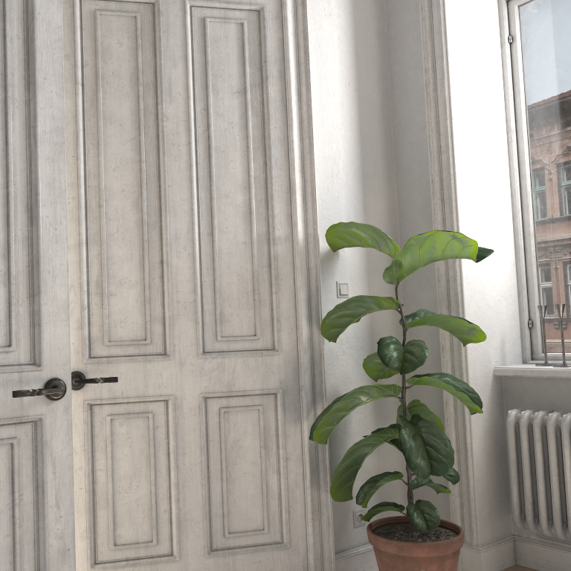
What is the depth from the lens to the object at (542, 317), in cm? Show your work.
Edges: (541, 304), (548, 365)
Real size across the view ≈ 29.5 cm
Size in pixels = √((548 − 541)² + (365 − 304)²) = 61 px
Focal length ≈ 660 px
Distance from the camera = focal length × real size / size in pixels = 660 × 29.5 / 61 = 319.2 cm
